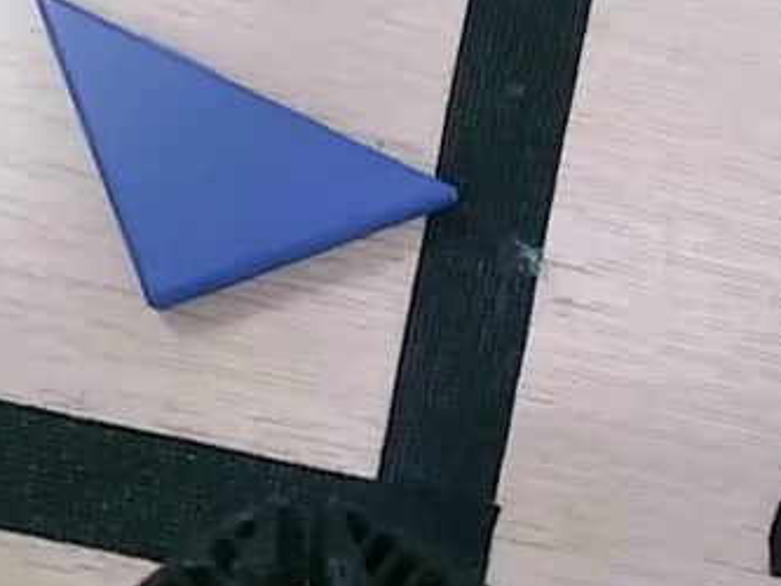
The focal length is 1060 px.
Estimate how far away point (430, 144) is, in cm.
16.3
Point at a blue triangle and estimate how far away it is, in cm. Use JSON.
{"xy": [228, 186], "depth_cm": 15.2}
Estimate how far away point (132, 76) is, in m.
0.15
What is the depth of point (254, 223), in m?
0.15
